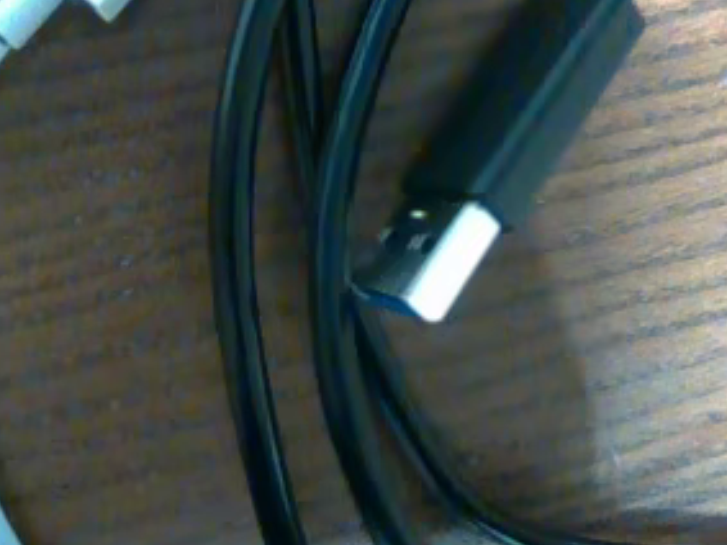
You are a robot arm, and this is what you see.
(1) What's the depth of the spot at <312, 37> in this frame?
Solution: 0.093 metres
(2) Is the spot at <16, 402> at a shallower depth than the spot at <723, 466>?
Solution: yes
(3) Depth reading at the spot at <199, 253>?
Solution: 0.094 metres
